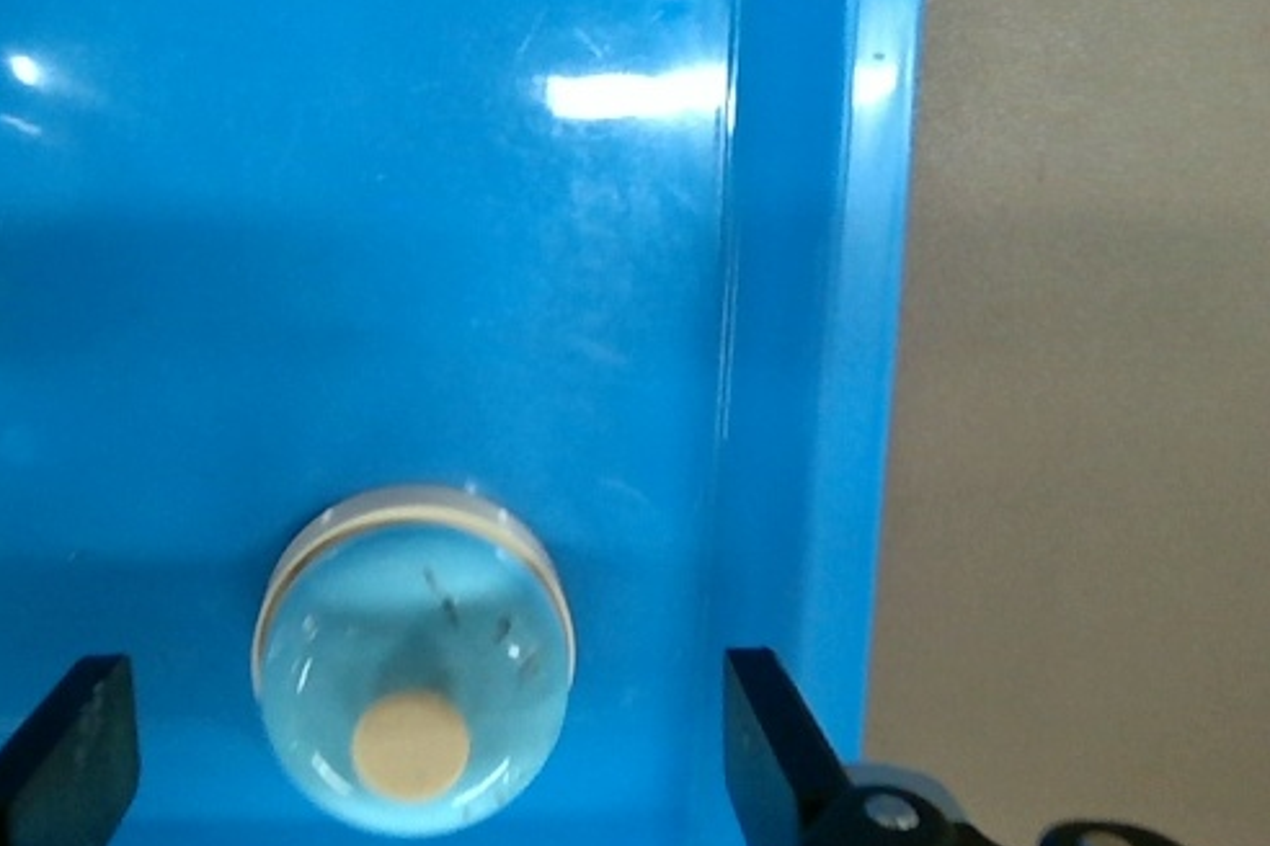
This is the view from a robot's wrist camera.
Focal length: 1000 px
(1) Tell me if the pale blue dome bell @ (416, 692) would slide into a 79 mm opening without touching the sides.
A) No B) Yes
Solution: B
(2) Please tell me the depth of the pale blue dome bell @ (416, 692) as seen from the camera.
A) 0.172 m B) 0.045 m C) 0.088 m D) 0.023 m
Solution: A
